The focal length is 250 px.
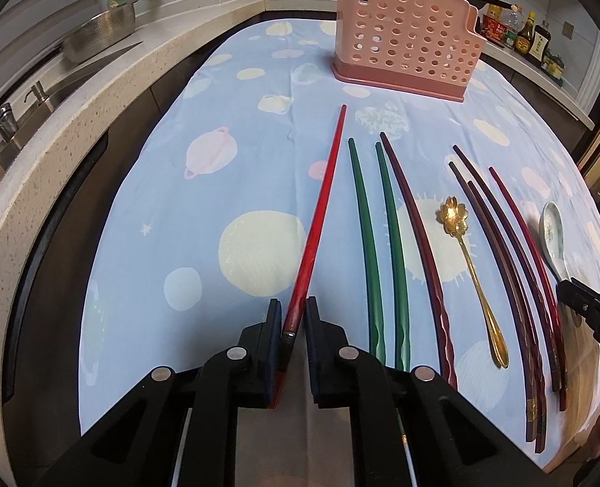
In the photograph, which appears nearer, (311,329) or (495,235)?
(311,329)

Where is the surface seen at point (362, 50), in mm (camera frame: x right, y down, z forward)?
(70, -210, 205)

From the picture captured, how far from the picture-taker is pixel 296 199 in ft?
0.513

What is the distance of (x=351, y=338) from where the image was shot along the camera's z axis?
4.65 inches

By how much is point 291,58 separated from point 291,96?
11.8 cm

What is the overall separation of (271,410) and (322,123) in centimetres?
20.7

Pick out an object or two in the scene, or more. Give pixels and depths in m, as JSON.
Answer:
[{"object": "blue planet-printed tablecloth", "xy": [211, 205], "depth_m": 0.154}, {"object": "bright red lacquered chopstick", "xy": [319, 230], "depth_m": 0.146}, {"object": "dark maroon chopstick", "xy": [415, 230], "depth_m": 0.147}, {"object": "gold flower-bowled spoon", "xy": [472, 270], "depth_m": 0.135}]

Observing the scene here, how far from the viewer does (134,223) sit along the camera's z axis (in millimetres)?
150

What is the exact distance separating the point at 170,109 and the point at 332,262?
0.235 meters

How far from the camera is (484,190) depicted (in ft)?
0.546

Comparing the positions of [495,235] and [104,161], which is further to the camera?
[104,161]

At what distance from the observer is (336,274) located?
13.4 centimetres

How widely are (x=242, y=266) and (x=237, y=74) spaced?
246mm

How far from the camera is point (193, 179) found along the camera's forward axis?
165mm

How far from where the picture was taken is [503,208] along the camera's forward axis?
0.527 ft

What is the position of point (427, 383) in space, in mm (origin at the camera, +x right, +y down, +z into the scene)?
(38, 41, 58)

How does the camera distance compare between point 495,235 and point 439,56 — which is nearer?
point 495,235

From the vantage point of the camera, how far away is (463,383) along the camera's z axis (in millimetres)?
102
